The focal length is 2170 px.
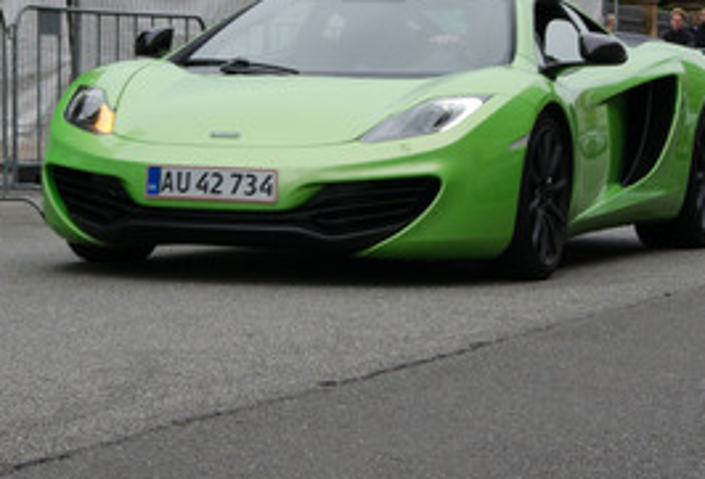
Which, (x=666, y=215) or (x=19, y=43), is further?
(x=19, y=43)

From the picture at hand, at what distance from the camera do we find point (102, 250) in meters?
9.44

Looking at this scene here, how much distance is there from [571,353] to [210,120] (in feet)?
7.90

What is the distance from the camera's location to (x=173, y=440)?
5177mm

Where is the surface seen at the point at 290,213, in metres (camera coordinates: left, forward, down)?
(0.24, 8.52, -0.10)

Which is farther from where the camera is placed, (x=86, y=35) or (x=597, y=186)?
(x=86, y=35)

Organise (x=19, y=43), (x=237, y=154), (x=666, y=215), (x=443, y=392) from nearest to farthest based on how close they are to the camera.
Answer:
1. (x=443, y=392)
2. (x=237, y=154)
3. (x=666, y=215)
4. (x=19, y=43)

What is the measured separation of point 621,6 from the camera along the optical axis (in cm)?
3929

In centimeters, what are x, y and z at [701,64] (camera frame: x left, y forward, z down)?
(-182, 1137, -91)

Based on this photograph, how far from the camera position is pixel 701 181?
37.1 feet

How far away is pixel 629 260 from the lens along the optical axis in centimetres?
1058

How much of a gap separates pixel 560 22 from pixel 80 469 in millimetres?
5801

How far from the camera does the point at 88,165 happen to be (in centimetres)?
880

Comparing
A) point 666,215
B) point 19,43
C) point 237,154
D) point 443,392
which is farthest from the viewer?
point 19,43

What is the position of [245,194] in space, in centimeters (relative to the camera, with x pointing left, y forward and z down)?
(42, 850, -18)

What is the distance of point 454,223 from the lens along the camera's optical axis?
341 inches

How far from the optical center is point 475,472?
4892 mm

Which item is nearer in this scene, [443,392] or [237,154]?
[443,392]

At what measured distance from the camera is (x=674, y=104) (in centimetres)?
1080

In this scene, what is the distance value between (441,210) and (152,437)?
355cm

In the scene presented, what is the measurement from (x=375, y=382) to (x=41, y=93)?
29.3 feet

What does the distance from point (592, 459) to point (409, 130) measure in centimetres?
369

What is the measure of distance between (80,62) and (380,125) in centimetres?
735
